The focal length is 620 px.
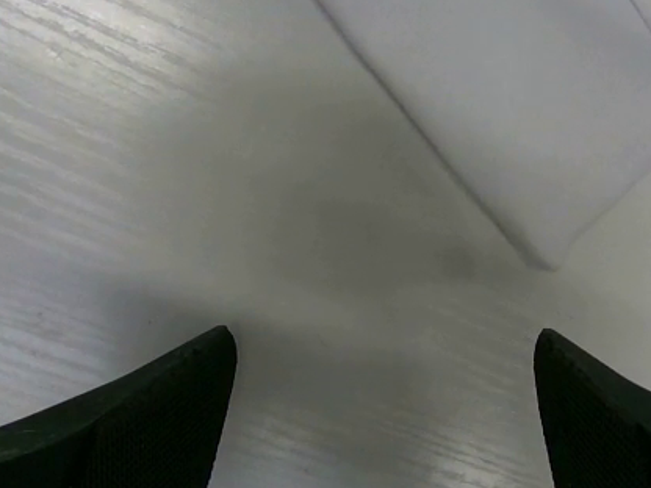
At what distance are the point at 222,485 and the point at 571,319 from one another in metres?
0.106

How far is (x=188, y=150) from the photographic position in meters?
0.145

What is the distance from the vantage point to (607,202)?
16.4 centimetres

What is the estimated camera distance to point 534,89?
154mm

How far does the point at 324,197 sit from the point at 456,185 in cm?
3.4

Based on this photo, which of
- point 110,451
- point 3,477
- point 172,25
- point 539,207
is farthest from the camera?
point 539,207

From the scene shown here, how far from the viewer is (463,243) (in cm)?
15.9

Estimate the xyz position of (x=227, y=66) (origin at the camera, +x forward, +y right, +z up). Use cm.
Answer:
(14.3, -2.1, 4.0)

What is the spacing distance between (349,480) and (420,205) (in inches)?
3.08

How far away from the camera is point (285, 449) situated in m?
0.163

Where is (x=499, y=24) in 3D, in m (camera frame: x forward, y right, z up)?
(0.149, 0.043, 0.055)

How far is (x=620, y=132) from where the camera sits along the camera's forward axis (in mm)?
160

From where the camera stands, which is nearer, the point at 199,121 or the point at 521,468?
the point at 199,121

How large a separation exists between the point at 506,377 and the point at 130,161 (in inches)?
4.43

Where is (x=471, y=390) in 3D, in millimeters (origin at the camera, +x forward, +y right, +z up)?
(168, 41, -41)

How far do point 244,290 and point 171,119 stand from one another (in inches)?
1.68

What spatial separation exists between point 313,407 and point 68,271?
68 millimetres

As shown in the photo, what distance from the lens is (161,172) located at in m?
0.145

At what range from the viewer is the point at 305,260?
6.06 inches

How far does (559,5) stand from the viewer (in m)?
0.151

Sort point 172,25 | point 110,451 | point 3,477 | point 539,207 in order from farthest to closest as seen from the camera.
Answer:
point 539,207 > point 172,25 > point 110,451 > point 3,477

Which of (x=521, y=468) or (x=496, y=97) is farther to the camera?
(x=521, y=468)

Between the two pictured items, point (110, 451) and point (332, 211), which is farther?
point (332, 211)
